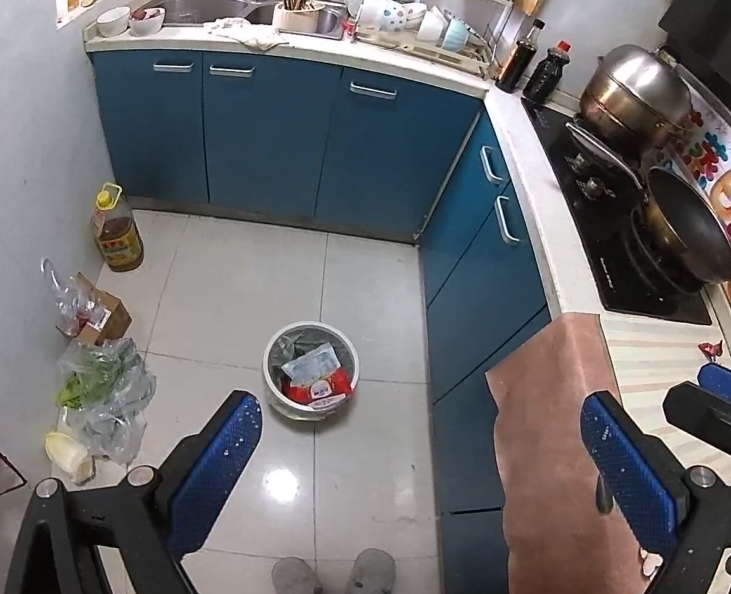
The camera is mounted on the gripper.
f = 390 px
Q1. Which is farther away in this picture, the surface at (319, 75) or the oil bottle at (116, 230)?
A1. the oil bottle at (116, 230)

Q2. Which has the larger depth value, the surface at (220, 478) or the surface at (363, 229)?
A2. the surface at (363, 229)

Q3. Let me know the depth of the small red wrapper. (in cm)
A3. 59 cm

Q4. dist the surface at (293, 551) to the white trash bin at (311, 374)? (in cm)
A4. 53 cm

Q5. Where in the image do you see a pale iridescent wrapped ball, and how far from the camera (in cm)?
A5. pale iridescent wrapped ball not visible

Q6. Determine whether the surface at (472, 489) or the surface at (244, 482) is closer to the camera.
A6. the surface at (472, 489)

